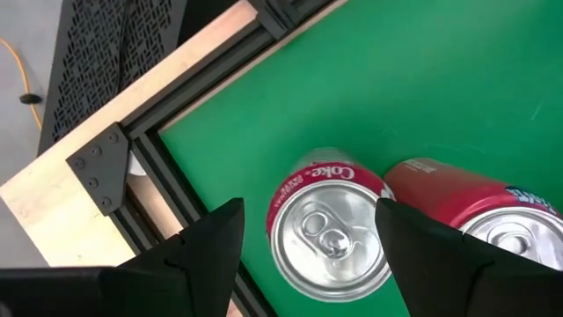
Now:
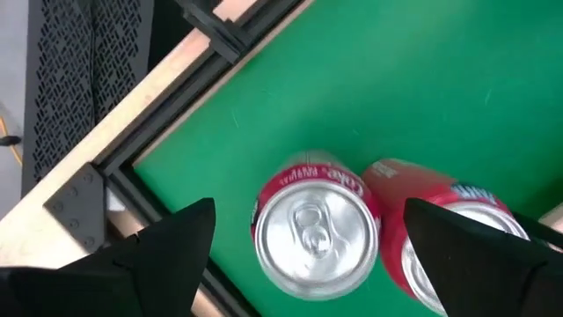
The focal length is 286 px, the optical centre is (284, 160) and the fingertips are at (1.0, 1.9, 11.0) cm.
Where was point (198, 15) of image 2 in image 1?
out of view
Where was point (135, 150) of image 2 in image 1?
[164, 116]
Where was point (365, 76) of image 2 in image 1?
[409, 71]
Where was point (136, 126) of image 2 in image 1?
[168, 92]
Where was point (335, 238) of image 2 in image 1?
[355, 237]
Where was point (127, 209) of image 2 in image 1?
[147, 175]
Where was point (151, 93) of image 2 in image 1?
[187, 61]
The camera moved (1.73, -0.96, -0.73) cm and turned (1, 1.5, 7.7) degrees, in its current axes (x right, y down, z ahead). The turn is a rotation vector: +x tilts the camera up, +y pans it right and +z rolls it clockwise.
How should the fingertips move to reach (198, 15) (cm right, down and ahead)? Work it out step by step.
In image 1: out of view, so can't triangulate
Depth by eye ≈ 20.5 cm
Right of the camera = (x - centre x) * depth / focal length = (198 - 284) * 20.5 / 286 = -6.2 cm
Down from the camera = (y - centre y) * depth / focal length = (15 - 160) * 20.5 / 286 = -10.4 cm
Offset = (right, down, depth) - fingertips = (-6.2, -10.4, 20.5) - (1.0, 1.9, 11.0) = (-7.2, -12.3, 9.5) cm
Is that point where the fingertips would close? no
